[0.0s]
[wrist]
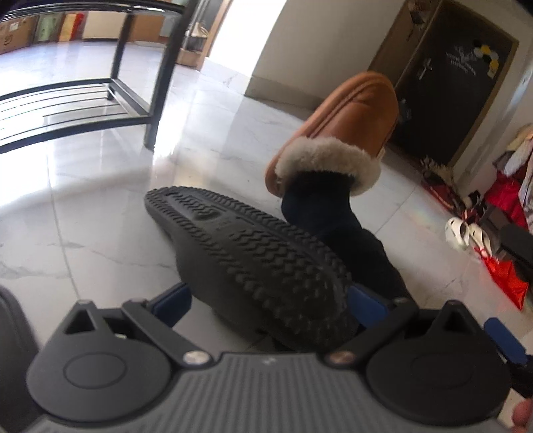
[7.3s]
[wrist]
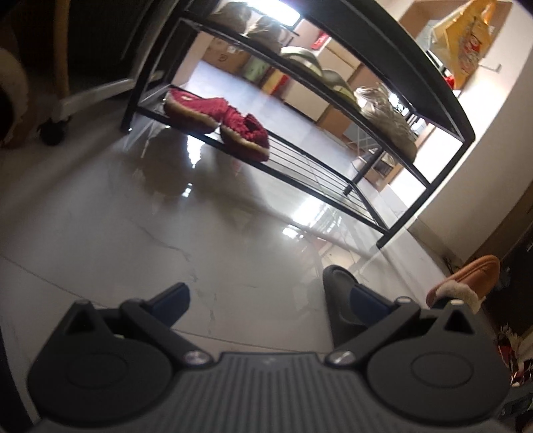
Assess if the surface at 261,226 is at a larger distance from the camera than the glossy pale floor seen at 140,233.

yep

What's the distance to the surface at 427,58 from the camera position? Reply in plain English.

The distance between the lens and the surface at 427,58 is 0.349 metres.

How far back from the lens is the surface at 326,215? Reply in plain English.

Looking through the camera, the surface at 326,215 is about 0.650 metres away.

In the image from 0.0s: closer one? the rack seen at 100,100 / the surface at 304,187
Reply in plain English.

Of the rack seen at 100,100 and the surface at 304,187, the one in front from the camera's view is the surface at 304,187.

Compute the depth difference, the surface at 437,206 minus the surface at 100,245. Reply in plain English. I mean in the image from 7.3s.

The front-to-back separation from the surface at 100,245 back to the surface at 437,206 is 0.976 metres.

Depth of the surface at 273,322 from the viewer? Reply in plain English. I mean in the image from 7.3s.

The distance between the lens and the surface at 273,322 is 0.290 metres.

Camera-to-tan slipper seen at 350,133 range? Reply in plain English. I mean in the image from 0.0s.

The camera depth at the tan slipper seen at 350,133 is 0.297 metres.

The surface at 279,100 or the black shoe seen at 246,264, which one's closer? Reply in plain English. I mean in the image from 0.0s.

Looking at the black shoe seen at 246,264 and the surface at 279,100, what sits nearer the lens is the black shoe seen at 246,264.

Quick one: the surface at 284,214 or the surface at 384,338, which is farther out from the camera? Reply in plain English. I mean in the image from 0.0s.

Between the surface at 384,338 and the surface at 284,214, the more distant from the lens is the surface at 284,214.

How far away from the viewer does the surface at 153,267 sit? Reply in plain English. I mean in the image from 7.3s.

From where the picture was taken, the surface at 153,267 is about 0.247 metres away.

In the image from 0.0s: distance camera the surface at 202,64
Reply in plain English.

The estimated depth of the surface at 202,64 from the camera is 1.050 metres.

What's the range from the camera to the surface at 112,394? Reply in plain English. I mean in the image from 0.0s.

The surface at 112,394 is at a depth of 0.039 metres.

